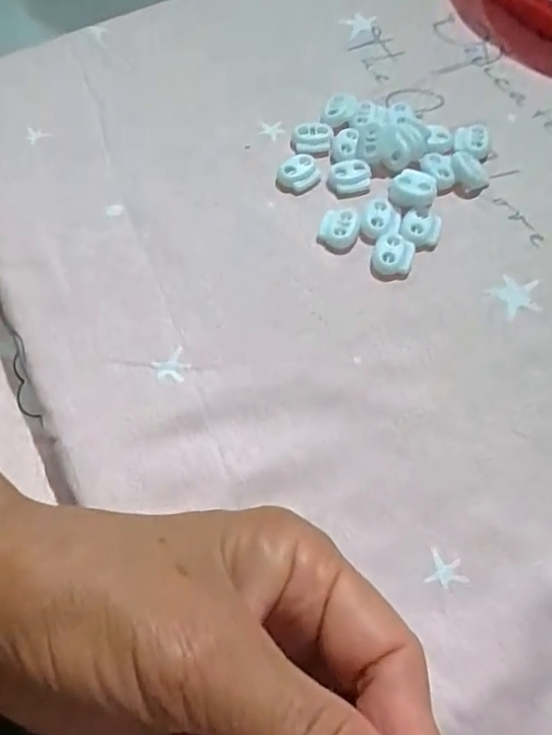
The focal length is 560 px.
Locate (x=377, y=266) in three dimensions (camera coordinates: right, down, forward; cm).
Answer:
(4.7, -4.7, 26.2)

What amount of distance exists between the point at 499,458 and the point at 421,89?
0.216 meters

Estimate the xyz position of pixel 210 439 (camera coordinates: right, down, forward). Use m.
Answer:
(-0.026, 0.029, 0.227)

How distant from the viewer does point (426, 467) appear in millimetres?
222

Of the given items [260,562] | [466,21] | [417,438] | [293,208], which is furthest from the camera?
[466,21]

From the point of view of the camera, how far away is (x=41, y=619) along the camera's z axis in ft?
0.407

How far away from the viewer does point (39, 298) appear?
263 mm

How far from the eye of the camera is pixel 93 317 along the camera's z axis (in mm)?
260

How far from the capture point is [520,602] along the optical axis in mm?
196

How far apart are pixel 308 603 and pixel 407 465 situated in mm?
88

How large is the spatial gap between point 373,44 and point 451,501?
0.277 metres

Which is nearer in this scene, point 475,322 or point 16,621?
point 16,621

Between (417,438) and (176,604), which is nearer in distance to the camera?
(176,604)

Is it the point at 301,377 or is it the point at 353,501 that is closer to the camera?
the point at 353,501

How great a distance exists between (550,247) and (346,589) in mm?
200

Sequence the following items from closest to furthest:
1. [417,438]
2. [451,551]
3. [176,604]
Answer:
[176,604] → [451,551] → [417,438]

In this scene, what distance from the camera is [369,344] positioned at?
247 millimetres

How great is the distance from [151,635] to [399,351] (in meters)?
0.162

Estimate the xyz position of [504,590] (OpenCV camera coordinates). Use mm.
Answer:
(81, 79, 198)

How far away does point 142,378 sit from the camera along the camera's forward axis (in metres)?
0.243

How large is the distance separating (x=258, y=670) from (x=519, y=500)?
134 millimetres

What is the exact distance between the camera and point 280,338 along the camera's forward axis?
248 millimetres

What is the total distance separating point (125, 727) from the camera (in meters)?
0.156
